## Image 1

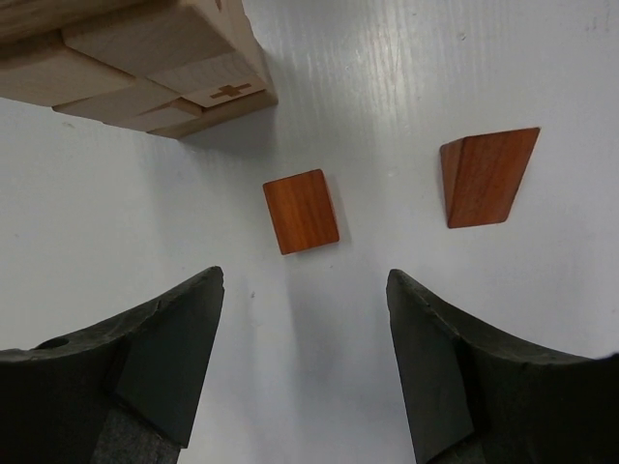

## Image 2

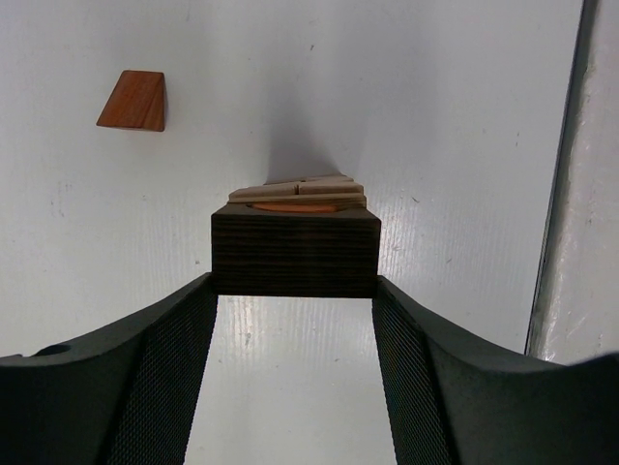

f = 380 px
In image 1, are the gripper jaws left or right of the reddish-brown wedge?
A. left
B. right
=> A.
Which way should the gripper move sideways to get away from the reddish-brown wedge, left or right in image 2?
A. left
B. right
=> B.
